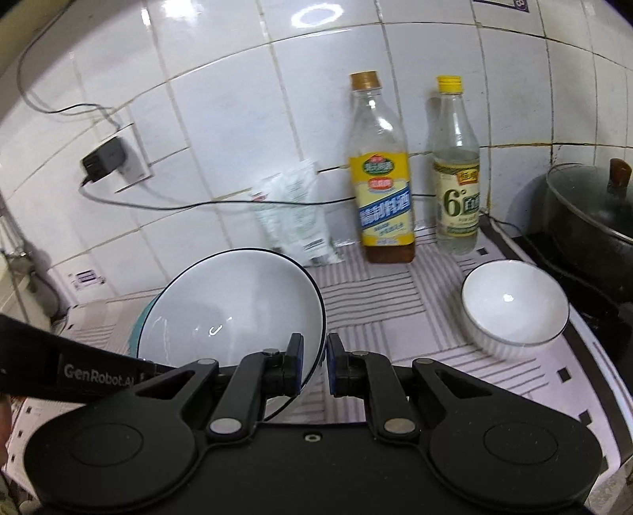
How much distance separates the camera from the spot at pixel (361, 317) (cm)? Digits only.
35.5

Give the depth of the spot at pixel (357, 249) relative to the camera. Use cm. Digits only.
46.7

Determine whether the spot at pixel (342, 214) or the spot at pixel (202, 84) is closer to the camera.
spot at pixel (202, 84)

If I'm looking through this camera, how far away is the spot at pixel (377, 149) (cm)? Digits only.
32.5

